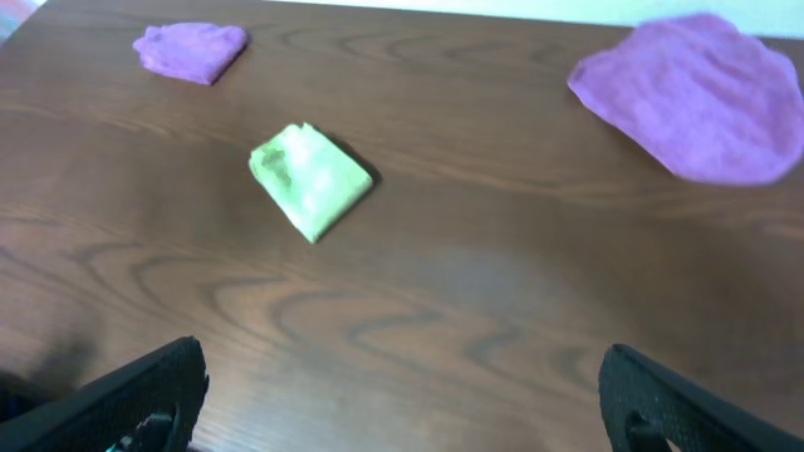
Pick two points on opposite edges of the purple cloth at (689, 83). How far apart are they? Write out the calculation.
True size ≈ 27.0 cm
Opposite edges: (628, 37), (793, 163)
Size in pixels = √((793 - 628)² + (163 - 37)²) = 208 px
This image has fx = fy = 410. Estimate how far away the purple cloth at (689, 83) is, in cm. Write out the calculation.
Distance = focal length × true size / size in pixels = 410 × 27.0 / 208 = 53.2 cm
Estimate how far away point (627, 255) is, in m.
0.472
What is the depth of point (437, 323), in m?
0.459
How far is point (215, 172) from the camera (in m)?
0.598
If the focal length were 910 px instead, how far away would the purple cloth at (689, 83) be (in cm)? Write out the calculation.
Distance = focal length × true size / size in pixels = 910 × 27.0 / 208 = 118.1 cm
